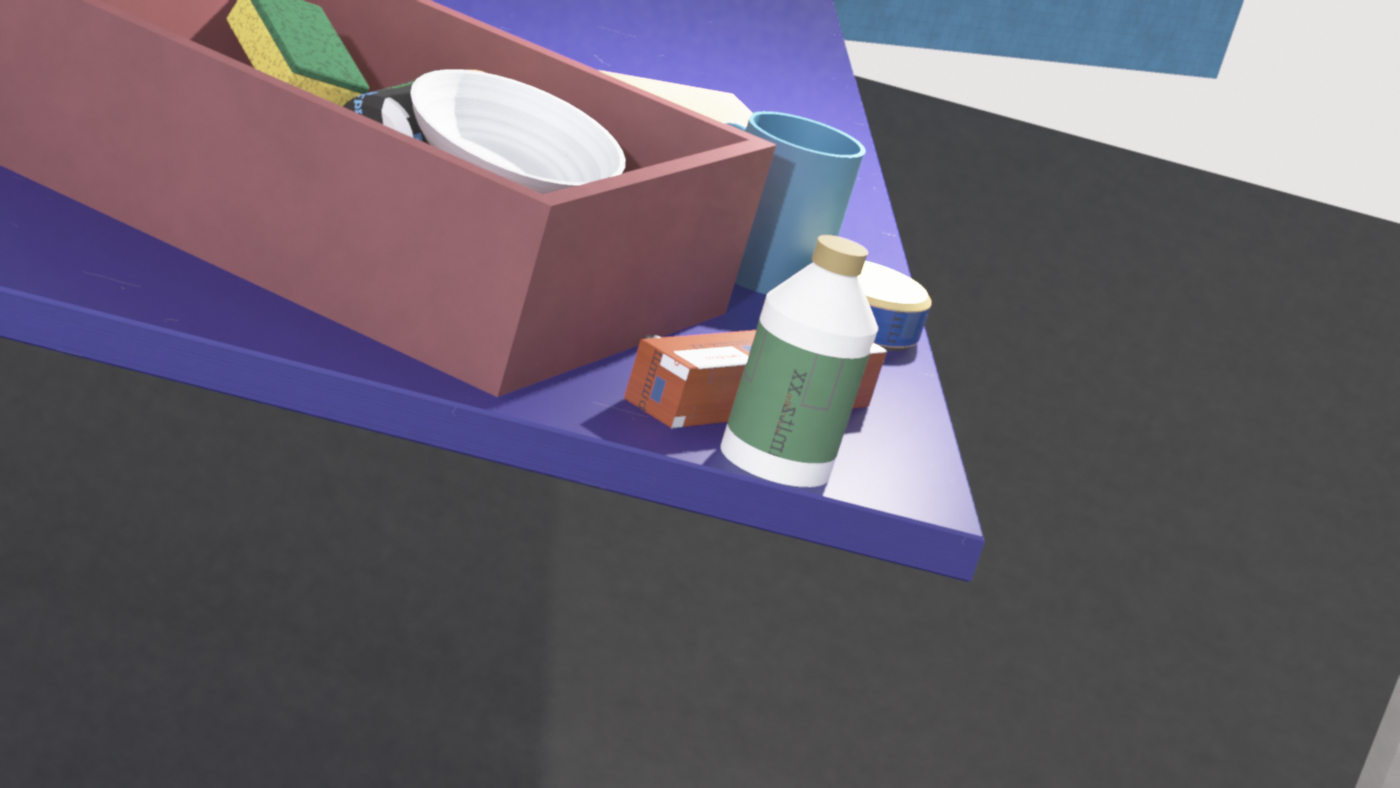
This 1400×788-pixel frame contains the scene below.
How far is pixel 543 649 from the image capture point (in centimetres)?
365.2

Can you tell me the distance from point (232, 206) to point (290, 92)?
3.26 inches

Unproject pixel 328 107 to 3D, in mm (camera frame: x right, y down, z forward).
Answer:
(-217, -168, 1886)

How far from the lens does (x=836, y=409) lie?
1860 mm

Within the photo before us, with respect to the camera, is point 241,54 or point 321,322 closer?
point 321,322

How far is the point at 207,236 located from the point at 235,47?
0.310 metres

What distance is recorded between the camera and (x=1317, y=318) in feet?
19.426

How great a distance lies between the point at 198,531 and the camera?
3.685 m

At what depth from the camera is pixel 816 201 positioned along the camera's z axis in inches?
85.66

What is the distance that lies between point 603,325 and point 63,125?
35.3 cm

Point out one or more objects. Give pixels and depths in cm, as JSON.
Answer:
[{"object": "bowl", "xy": [513, 130], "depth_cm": 205.8}]

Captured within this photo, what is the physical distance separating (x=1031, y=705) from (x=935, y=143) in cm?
259.1

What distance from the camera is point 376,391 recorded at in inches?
72.30

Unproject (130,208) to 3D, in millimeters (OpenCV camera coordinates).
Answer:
(-347, -113, 1962)

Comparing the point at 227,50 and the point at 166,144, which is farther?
the point at 227,50

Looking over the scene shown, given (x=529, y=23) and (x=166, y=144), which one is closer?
(x=166, y=144)

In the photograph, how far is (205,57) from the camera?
1.917 metres

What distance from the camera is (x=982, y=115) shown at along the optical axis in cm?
666.5
